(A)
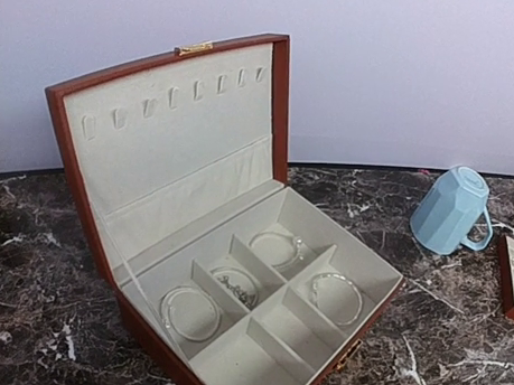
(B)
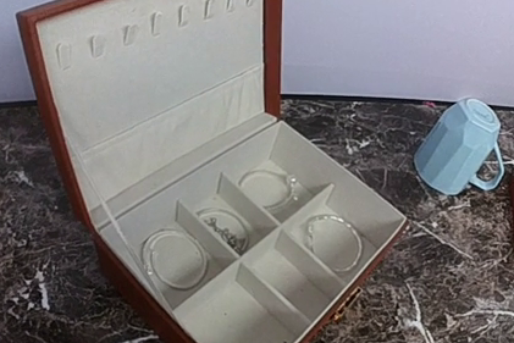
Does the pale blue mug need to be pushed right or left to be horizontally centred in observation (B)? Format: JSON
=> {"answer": "left"}
